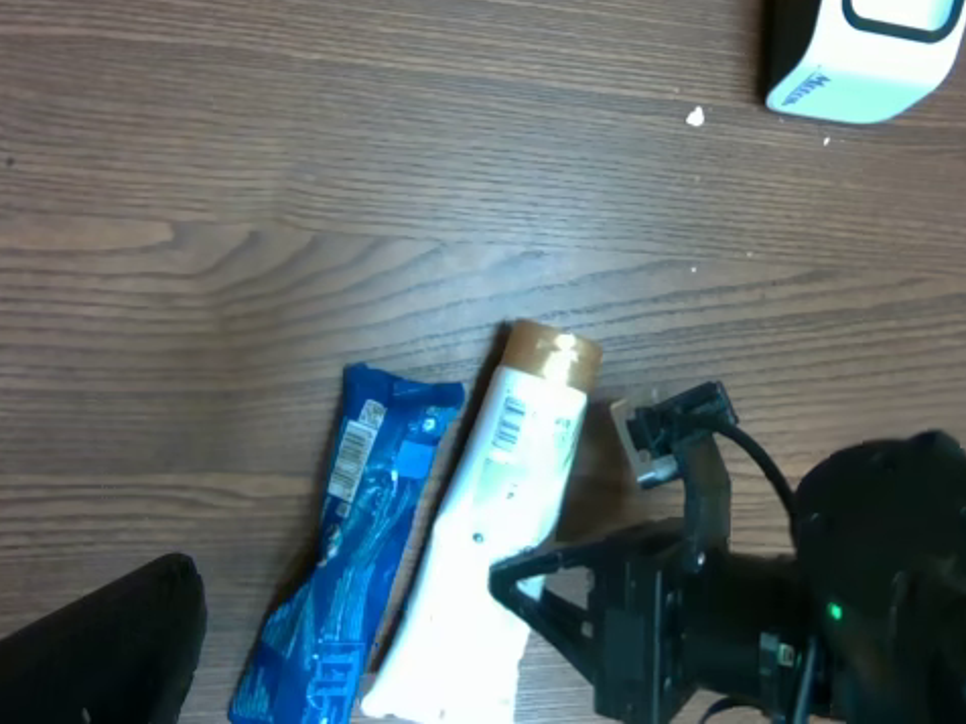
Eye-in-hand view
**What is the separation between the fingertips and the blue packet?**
Approximately 232 millimeters.

